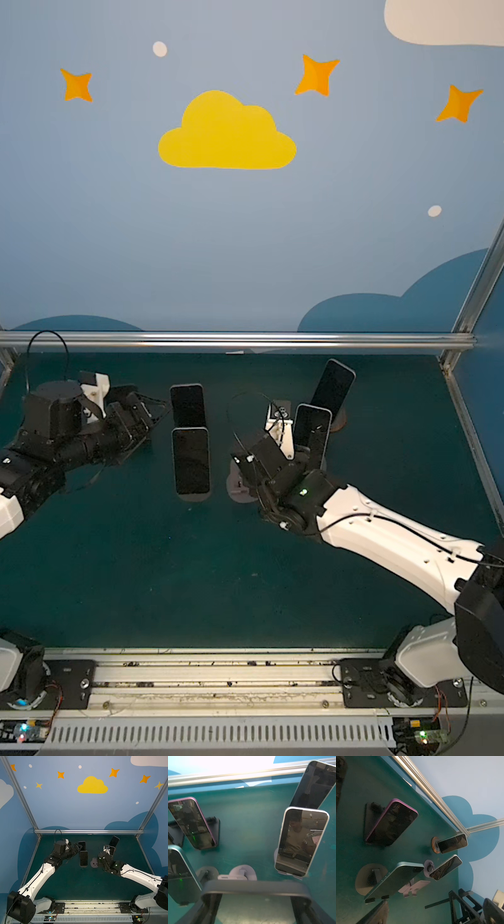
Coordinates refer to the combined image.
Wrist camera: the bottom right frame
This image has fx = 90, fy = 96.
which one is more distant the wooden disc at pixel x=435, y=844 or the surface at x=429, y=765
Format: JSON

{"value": "wooden disc at pixel x=435, y=844"}

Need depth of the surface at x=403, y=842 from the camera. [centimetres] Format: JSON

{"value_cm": 38.2}

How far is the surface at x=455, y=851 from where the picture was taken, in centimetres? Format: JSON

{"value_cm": 71.4}

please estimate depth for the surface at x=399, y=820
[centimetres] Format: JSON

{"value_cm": 24.3}

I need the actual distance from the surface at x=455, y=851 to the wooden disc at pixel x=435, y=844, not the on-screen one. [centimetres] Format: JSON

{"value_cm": 29.8}

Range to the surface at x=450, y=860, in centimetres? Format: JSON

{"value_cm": 35.5}

